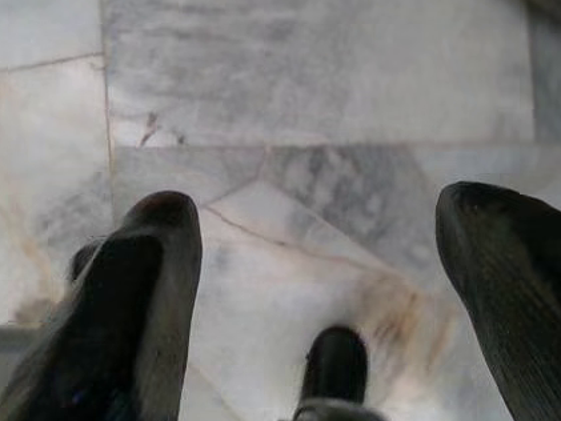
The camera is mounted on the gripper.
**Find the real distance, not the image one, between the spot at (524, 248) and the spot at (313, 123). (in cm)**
61.3 centimeters

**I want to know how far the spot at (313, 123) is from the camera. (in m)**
0.675 meters

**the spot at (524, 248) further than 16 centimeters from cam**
no

